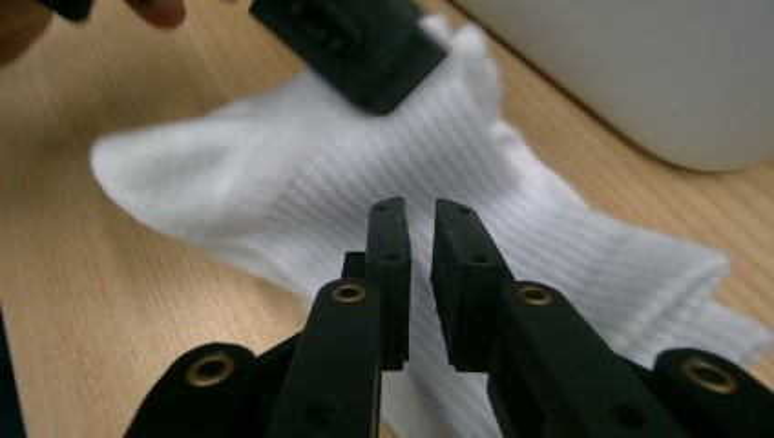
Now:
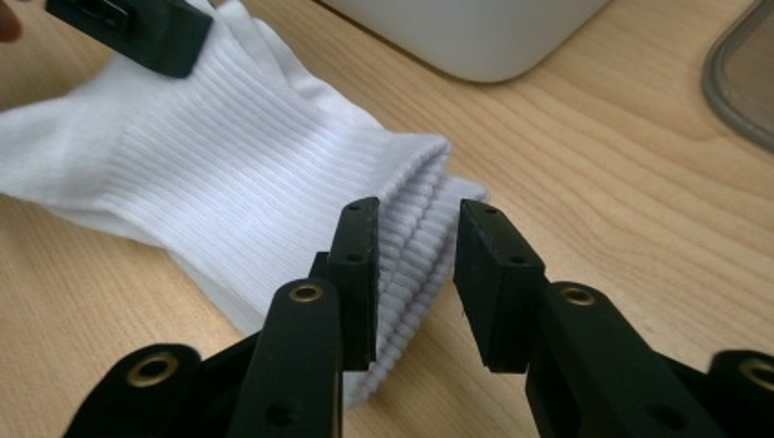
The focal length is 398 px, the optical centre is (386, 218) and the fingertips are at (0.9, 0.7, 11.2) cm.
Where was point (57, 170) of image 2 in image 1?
[213, 209]
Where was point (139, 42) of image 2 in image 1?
[355, 72]
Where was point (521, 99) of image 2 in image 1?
[730, 196]
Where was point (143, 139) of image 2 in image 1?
[317, 185]
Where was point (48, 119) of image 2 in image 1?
[218, 147]
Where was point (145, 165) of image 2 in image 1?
[312, 214]
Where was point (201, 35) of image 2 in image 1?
[426, 71]
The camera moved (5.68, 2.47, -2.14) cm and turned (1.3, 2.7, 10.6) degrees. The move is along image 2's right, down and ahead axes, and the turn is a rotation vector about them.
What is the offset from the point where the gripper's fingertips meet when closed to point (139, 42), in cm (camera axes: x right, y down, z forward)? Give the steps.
Same point in image 1: (355, 72)
Lens distortion: small
Without the rotation = (355, 72) rotated by (-1.3, -2.7, -10.6) degrees = (311, 91)
Shift in x = 311 - 139 = 172 px
Pixels from centre = 311 - 386 = -75 px
Depth = (focal length * move right - pixels from centre * move ahead) / shift = (398 * 5.68 - (-75) * (-2.14)) / 172 = (2260.64 - 160.5) / 172 = 2100.14 / 172 = 12.2 cm
Right of the camera = (x - centre x) * depth / focal length = (139 - 386) * 12.2 / 398 = -7.6 cm
Down from the camera = (y - centre y) * depth / focal length = (42 - 218) * 12.2 / 398 = -5.4 cm
From the fingertips = (right, down, depth) - fingertips = (-7.6, -5.4, 12.2) - (0.9, 0.7, 11.2) = (-8.5, -6.1, 1.0) cm
If I closed now, would that point be between the fingertips? no
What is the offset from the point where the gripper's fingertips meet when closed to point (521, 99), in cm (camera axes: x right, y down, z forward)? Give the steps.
Same point in image 1: (730, 196)
Lens distortion: small
Without the rotation = (730, 196) rotated by (-1.3, -2.7, -10.6) degrees = (689, 147)
Shift in x = 689 - 521 = 168 px
Pixels from centre = 689 - 386 = 303 px
Depth = (focal length * move right - pixels from centre * move ahead) / shift = (398 * 5.68 - 303 * (-2.14)) / 168 = (2260.64 - (-648.42)) / 168 = 2909.06 / 168 = 17.3 cm
Right of the camera = (x - centre x) * depth / focal length = (521 - 386) * 17.3 / 398 = 5.9 cm
Down from the camera = (y - centre y) * depth / focal length = (99 - 218) * 17.3 / 398 = -5.2 cm
From the fingertips = (right, down, depth) - fingertips = (5.9, -5.2, 17.3) - (0.9, 0.7, 11.2) = (5.0, -5.9, 6.1) cm
If I closed now, would that point be between the fingertips? no
